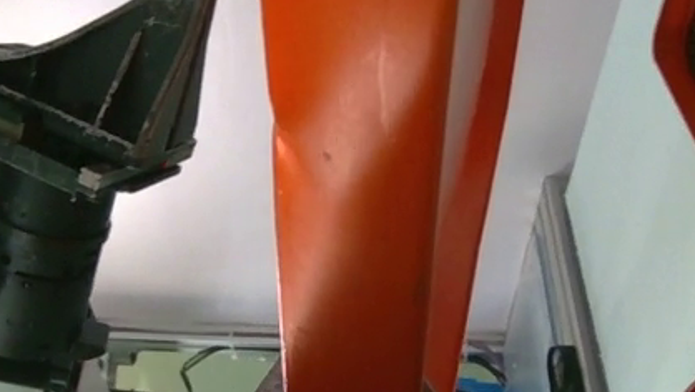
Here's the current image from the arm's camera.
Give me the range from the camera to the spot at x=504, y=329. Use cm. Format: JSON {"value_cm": 94.0}
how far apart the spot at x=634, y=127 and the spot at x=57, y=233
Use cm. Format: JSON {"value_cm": 39.4}
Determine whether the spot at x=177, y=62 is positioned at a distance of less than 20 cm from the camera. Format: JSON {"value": false}
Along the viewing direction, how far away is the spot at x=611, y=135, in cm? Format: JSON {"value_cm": 57.3}
